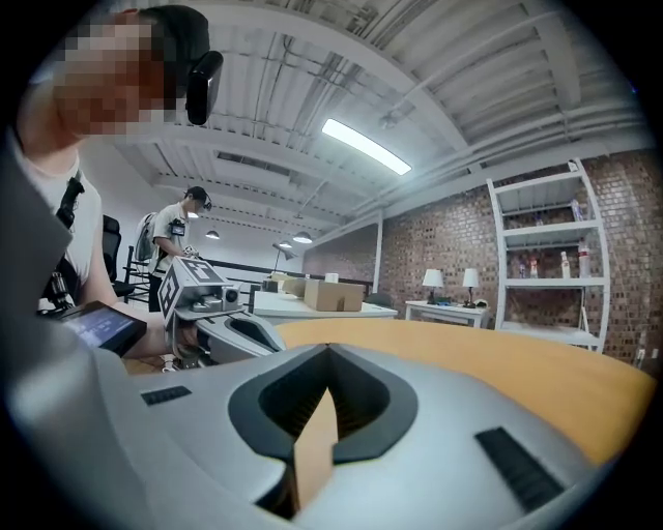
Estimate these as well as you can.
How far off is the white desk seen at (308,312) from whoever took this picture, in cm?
Around 60.5cm.
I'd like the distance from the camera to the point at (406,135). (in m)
Around 1.591m.
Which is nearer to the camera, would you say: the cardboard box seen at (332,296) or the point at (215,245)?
The cardboard box seen at (332,296).
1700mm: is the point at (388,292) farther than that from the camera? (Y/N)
Y.
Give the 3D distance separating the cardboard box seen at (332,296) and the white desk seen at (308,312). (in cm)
Around 12.6cm.
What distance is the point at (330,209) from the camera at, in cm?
Around 410.7cm.
